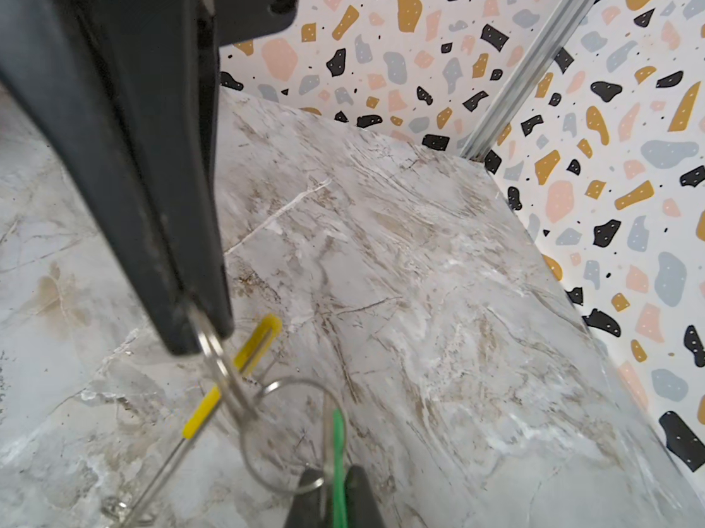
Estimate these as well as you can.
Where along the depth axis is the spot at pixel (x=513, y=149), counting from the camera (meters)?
0.781m
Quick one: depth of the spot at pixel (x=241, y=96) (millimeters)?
585mm
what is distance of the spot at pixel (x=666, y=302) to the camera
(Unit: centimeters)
54.7cm
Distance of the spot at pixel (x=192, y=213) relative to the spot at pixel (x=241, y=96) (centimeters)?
57.9cm
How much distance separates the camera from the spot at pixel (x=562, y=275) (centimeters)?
67.1cm
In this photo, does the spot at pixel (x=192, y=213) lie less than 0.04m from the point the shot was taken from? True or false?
false
